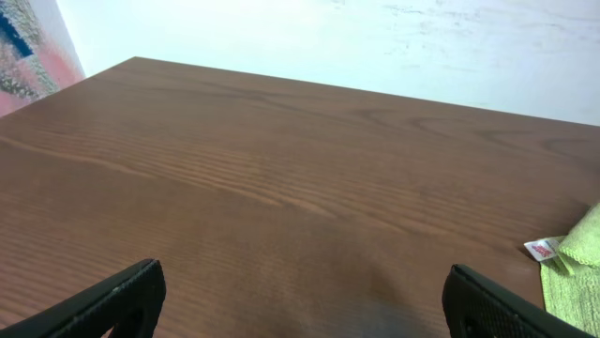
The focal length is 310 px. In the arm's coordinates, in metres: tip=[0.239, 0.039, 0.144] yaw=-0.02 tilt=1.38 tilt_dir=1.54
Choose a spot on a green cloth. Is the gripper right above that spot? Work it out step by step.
Green cloth: at (572, 270)
Spot straight below the gripper: below the image
Error right in the image ≈ 0.265 m
Error up in the image ≈ 0.113 m
Image right, in the arm's axes = (cos(yaw), sin(yaw)) = (cos(-0.02), sin(-0.02)) = (1.000, -0.020)
Image up, in the arm's axes = (-sin(yaw), cos(yaw)) = (0.020, 1.000)
Move = error right × image right + error up × image up = 0.265 × (1.000, -0.020) + 0.113 × (0.020, 1.000) = (0.267, 0.108) m
New position = tip + move = (0.239, 0.039) + (0.267, 0.108) = (0.506, 0.147) m
Distance to move = √(0.267² + 0.108²) = 0.288 m
Lined up (within 0.02 m)? 0.288 ≥ 0.02, so no
